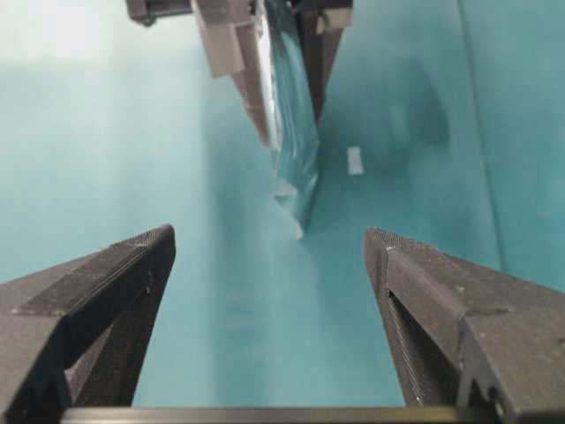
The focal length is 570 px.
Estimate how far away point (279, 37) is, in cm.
27.9
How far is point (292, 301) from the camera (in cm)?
36.3
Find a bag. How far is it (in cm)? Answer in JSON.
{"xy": [292, 142], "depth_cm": 29.9}
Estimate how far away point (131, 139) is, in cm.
38.6
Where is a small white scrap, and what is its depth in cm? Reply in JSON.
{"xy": [356, 161], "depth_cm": 38.2}
